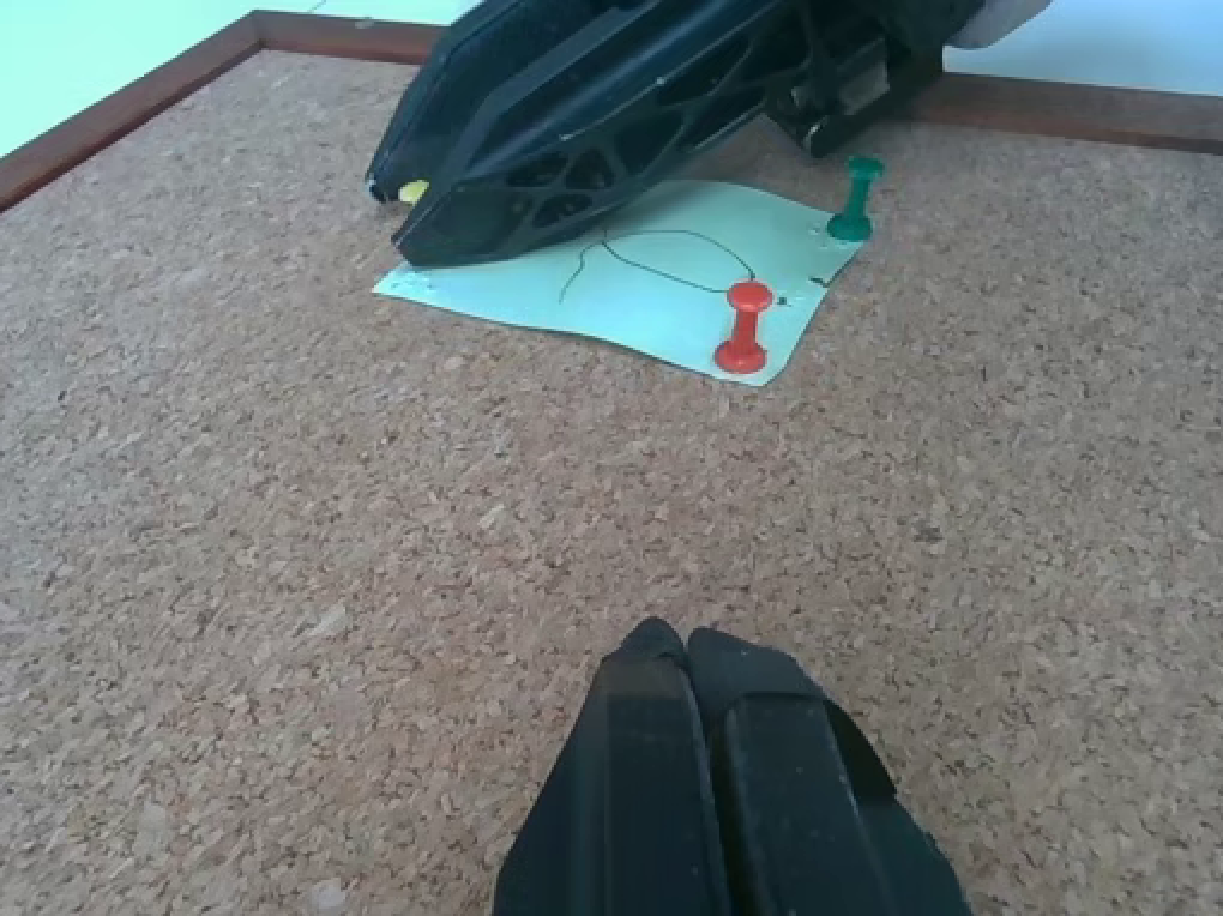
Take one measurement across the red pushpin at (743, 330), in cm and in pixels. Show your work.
Real size ≈ 1.4 cm
Endpoints: (738, 373), (750, 280)
Apparent size = sqrt((750 - 738)^2 + (373 - 280)^2) = 94 px
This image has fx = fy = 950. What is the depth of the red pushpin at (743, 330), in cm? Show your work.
Depth = focal length * real size / apparent size = 950 * 1.4 / 94 = 14.1 cm
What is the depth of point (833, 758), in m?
0.074
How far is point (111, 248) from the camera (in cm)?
18.6
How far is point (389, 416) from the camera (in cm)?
14.3
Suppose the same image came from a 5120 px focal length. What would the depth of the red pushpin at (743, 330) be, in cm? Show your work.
Depth = focal length * real size / apparent size = 5120 * 1.4 / 94 = 76.3 cm
